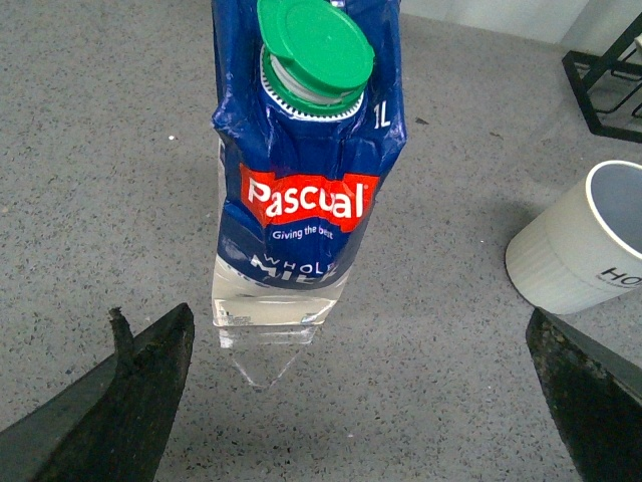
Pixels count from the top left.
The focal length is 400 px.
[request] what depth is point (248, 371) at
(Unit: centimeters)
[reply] about 25.1 centimeters
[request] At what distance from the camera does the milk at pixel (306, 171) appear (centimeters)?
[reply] about 12.3 centimeters
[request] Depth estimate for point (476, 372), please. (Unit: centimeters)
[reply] about 28.0 centimeters
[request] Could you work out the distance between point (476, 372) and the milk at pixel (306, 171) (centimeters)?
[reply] about 22.4 centimeters
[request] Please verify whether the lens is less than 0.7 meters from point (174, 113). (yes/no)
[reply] yes
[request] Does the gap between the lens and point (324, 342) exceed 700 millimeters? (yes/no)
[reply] no
